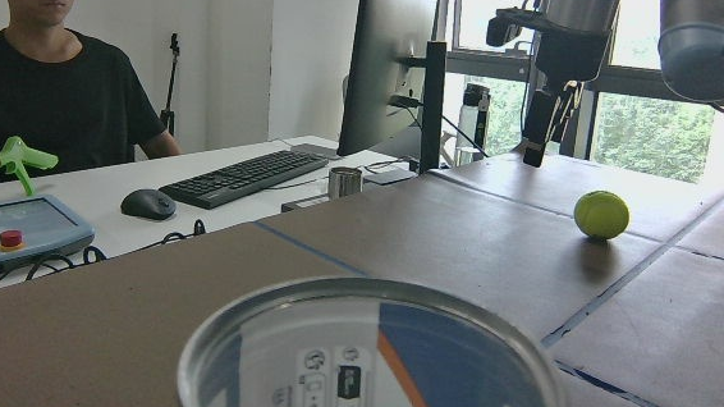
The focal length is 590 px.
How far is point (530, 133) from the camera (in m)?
0.689
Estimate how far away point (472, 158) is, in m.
1.370
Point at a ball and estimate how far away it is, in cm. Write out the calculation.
Pixel: (600, 211)
Edge pixels: (601, 191), (601, 238)
Size in the image = 238 - 191 = 47 px
True size: about 6.2 cm
Depth = focal length * true size / size in the image = 590 * 6.2 / 47 = 77.8 cm
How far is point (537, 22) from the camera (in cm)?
65.1
